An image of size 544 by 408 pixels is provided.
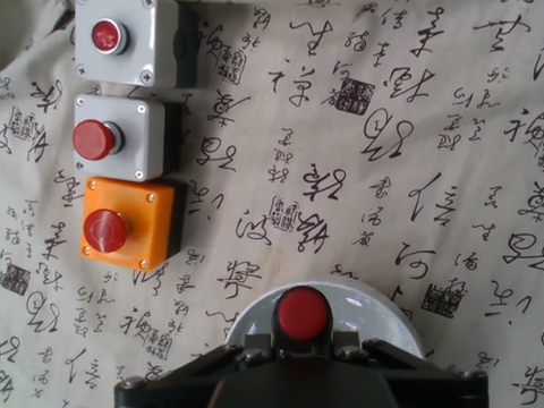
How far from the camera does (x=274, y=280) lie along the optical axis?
52.5 centimetres

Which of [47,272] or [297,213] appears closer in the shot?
[297,213]

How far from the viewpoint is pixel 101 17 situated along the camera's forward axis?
1.421 ft

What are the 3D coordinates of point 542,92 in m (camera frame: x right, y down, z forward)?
(0.230, -0.095, 0.421)

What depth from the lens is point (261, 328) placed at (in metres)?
0.485

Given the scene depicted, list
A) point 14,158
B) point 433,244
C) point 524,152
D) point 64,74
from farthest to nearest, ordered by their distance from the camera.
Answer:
point 14,158 → point 64,74 → point 433,244 → point 524,152

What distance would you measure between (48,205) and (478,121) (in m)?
0.452

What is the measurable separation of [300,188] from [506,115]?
197 millimetres

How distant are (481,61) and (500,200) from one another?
0.405 feet

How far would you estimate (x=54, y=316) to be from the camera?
606mm

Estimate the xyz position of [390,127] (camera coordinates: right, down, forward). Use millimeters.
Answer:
(108, -70, 459)

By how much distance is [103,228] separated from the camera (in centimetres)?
47.1

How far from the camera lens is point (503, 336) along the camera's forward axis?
0.470 meters

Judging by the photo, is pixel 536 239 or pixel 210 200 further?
pixel 210 200

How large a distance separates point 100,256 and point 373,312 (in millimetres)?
263

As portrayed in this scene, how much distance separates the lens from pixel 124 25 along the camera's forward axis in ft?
1.412

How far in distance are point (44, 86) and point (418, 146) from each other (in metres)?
0.383

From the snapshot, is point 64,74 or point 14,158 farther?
point 14,158

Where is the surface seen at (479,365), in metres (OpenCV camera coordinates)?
(0.200, 0.155, 0.482)

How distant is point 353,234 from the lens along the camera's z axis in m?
0.492

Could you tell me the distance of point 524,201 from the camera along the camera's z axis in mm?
444

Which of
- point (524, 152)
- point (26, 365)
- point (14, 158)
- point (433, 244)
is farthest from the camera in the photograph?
point (26, 365)

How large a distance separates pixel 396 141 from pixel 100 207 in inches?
11.05
